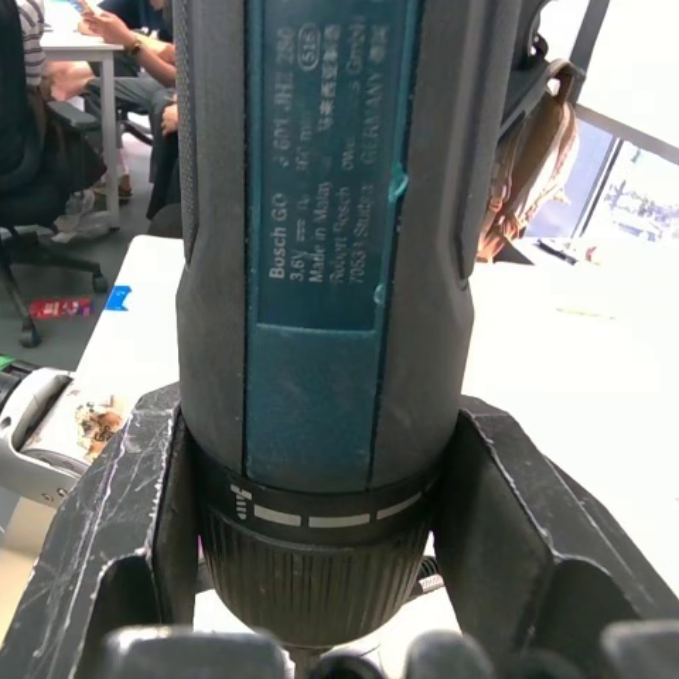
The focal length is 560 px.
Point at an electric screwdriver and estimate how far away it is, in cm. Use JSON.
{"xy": [341, 135], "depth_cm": 5.5}
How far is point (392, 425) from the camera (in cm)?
6.5
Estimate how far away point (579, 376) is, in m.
0.44
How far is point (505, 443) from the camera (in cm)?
6.9
